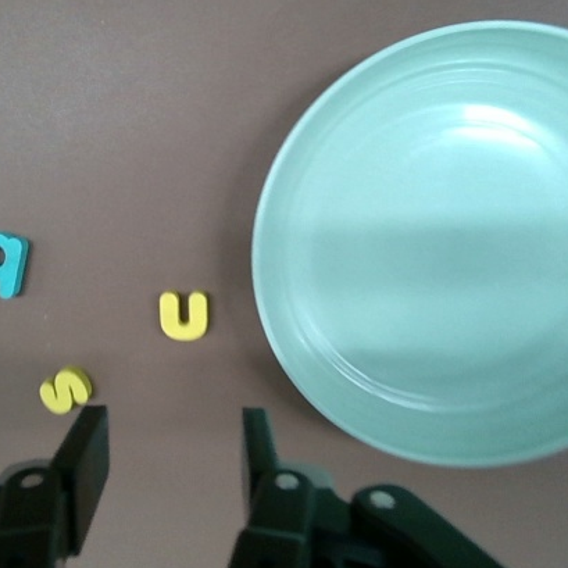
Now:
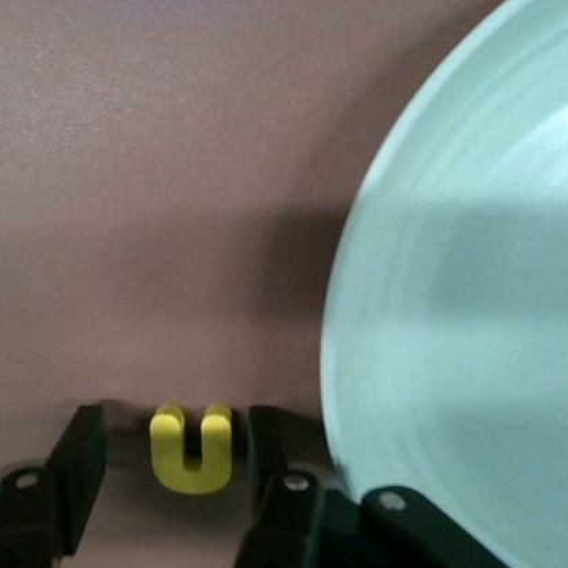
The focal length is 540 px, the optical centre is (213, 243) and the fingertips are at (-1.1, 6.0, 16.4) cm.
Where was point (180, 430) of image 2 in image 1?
[176, 301]
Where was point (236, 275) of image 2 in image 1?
[209, 217]
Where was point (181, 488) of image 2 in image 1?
[177, 336]
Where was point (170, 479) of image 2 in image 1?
[170, 331]
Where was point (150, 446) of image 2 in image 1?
[160, 310]
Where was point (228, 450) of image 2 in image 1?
[204, 314]
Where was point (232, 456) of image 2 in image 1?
[206, 318]
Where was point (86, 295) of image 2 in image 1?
[123, 226]
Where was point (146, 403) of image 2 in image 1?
[157, 288]
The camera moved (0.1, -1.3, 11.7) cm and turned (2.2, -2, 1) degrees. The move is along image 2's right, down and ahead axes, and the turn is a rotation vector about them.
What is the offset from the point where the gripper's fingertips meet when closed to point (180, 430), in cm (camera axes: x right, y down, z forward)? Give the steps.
Same point in image 1: (176, 301)
Lens distortion: small
Corrected for the turn = (176, 301) rotated by (-2.2, 2, -1) degrees = (196, 322)
Shift in y = 322 - 430 = -108 px
Pixels from centre = 322 - 243 = 79 px
Depth = (focal length * move down - pixels from centre * move ahead) / shift = (540 * (-1.3) - 79 * 11.7) / (-108) = (-702 - 924.3) / (-108) = -1626.3 / (-108) = 15.1 cm
Right of the camera = (x - centre x) * depth / focal length = (180 - 213) * 15.1 / 540 = -0.9 cm
Down from the camera = (y - centre y) * depth / focal length = (430 - 243) * 15.1 / 540 = 5.2 cm
From the fingertips = (right, down, depth) - fingertips = (-0.9, 5.2, 15.1) - (-1.1, 6.0, 16.4) = (0.2, -0.8, -1.3) cm
Between the fingers? yes
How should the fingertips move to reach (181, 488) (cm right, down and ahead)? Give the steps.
Same point in image 1: (177, 336)
Lens distortion: small
Corrected for the turn = (177, 336) rotated by (-2.2, 2, -1) degrees = (198, 358)
Shift in y = 358 - 488 = -130 px
Pixels from centre = 358 - 243 = 115 px
Depth = (focal length * move down - pixels from centre * move ahead) / shift = (540 * (-1.3) - 115 * 11.7) / (-130) = (-702 - 1345.5) / (-130) = -2047.5 / (-130) = 15.8 cm
Right of the camera = (x - centre x) * depth / focal length = (181 - 213) * 15.8 / 540 = -0.9 cm
Down from the camera = (y - centre y) * depth / focal length = (488 - 243) * 15.8 / 540 = 7.2 cm
From the fingertips = (right, down, depth) - fingertips = (-0.9, 7.2, 15.8) - (-1.1, 6.0, 16.4) = (0.2, 1.2, -0.6) cm
Between the fingers? maybe
